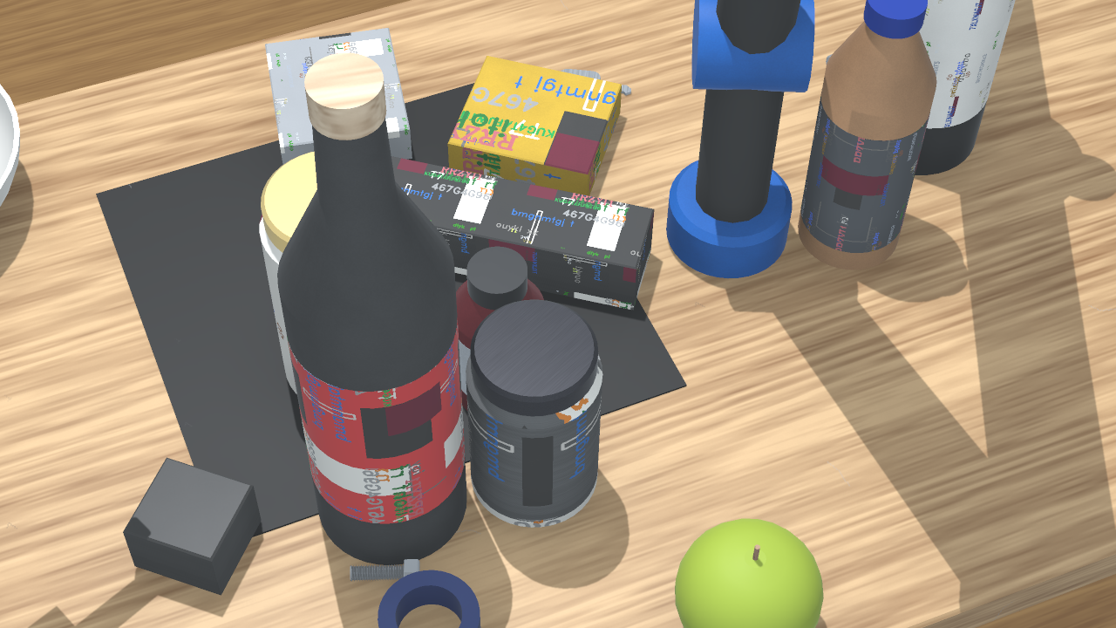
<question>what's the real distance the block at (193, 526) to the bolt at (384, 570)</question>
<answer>0.096 m</answer>
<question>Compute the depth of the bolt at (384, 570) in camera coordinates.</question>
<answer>0.894 m</answer>
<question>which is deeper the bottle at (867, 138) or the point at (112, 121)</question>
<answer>the point at (112, 121)</answer>
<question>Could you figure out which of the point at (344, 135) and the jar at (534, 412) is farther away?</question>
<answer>the jar at (534, 412)</answer>
